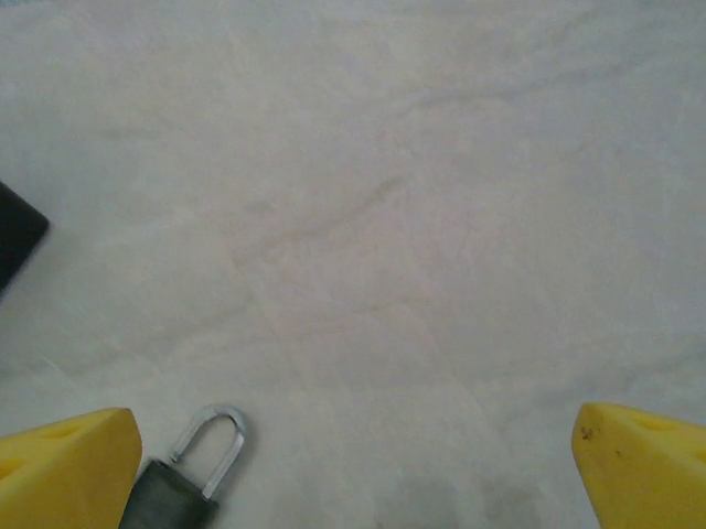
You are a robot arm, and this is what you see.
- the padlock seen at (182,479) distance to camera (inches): 6.3
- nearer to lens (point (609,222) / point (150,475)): point (150,475)
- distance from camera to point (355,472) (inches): 6.3
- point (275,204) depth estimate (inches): 9.0
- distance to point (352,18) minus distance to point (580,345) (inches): 5.2
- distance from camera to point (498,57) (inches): 10.4
